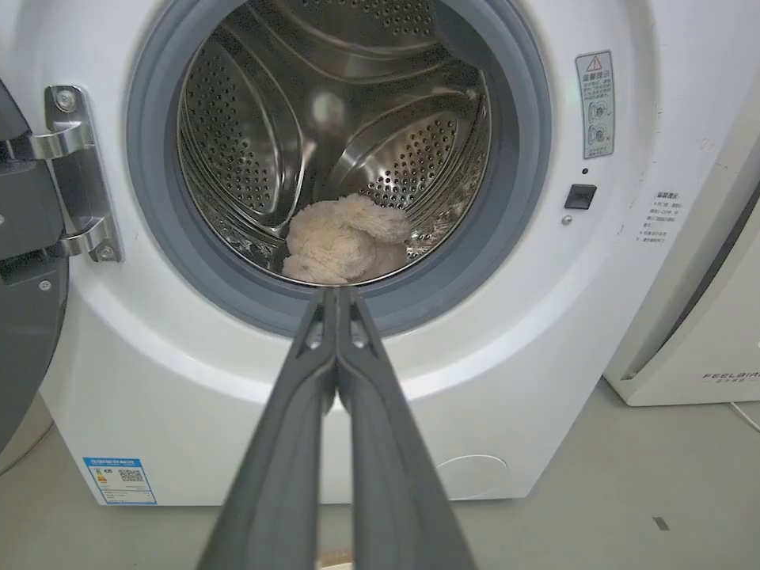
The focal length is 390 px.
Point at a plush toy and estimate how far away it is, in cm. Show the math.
Position in the image: (343, 241)
Edges: (286, 239), (407, 239)
Span in the image = 407 - 286 = 121 px
Physical span: about 15.4 cm
Depth = focal length * physical span / span in the image = 390 * 15.4 / 121 = 49.6 cm
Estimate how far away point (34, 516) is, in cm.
52.6
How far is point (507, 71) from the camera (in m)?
0.282
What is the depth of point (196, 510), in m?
0.549
